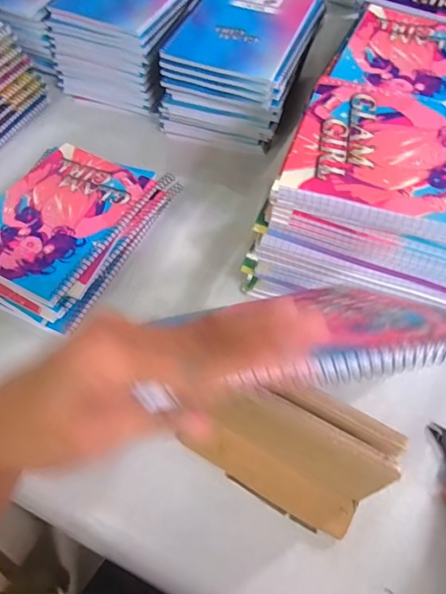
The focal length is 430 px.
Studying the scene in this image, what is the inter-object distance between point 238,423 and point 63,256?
0.836 ft

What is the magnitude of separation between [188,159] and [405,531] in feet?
1.713

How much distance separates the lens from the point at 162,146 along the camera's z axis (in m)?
0.634

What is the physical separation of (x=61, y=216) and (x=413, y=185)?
37.0 cm

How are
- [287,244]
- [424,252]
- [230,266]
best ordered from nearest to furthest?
[424,252]
[287,244]
[230,266]

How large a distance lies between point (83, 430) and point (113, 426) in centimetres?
1.1

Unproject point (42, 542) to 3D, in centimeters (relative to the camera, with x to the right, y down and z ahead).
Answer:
(-47.4, 64.3, 112.0)

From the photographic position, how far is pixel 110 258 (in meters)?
0.481

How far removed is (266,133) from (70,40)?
0.327m

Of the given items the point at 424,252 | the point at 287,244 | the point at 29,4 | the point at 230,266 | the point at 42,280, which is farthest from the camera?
the point at 29,4

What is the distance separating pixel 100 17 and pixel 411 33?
0.419 metres

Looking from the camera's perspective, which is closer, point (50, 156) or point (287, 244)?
point (287, 244)

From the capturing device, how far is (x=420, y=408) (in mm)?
423

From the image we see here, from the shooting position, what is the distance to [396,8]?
1.915ft

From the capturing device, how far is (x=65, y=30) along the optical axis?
2.018 ft

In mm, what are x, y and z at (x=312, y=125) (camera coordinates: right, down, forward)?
(77, -147, 370)

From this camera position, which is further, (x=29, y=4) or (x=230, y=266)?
(x=29, y=4)

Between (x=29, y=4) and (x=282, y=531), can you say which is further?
(x=29, y=4)

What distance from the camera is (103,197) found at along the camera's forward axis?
20.08 inches

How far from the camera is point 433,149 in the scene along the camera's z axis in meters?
0.352

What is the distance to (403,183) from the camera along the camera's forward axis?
333 millimetres

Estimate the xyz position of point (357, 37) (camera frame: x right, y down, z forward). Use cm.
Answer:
(17.0, -33.0, 54.8)

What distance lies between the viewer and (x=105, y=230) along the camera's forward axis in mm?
482
